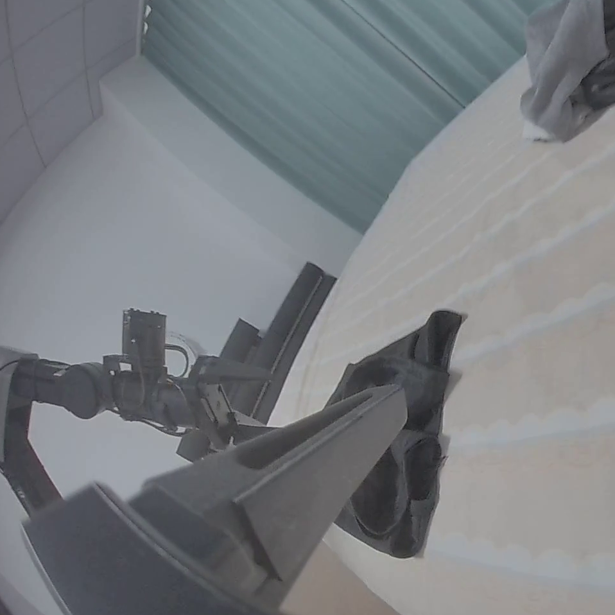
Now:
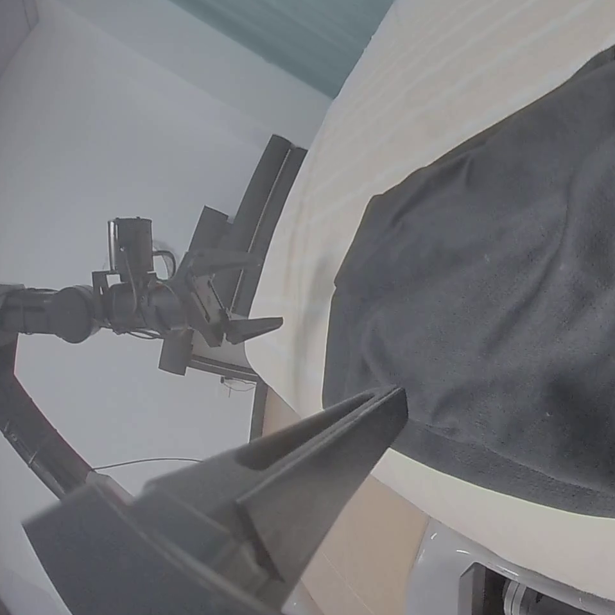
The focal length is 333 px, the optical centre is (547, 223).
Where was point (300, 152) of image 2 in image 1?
[329, 282]
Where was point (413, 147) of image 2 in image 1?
[377, 331]
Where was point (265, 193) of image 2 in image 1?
[294, 314]
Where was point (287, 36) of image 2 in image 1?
[324, 177]
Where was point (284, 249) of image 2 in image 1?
[300, 378]
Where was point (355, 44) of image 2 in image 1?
[382, 189]
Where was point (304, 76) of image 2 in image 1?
[338, 212]
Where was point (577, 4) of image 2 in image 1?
[463, 247]
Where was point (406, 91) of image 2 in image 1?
[386, 277]
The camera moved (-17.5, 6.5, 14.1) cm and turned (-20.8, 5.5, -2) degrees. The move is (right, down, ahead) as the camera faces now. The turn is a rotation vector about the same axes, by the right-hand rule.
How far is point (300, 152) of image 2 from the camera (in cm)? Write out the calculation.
In image 1: (329, 282)
Lens distortion: too large to triangulate
Estimated depth ≈ 196.4 cm
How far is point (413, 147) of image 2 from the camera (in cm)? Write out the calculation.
In image 1: (377, 331)
Lens distortion: too large to triangulate
Estimated depth ≈ 34.1 cm
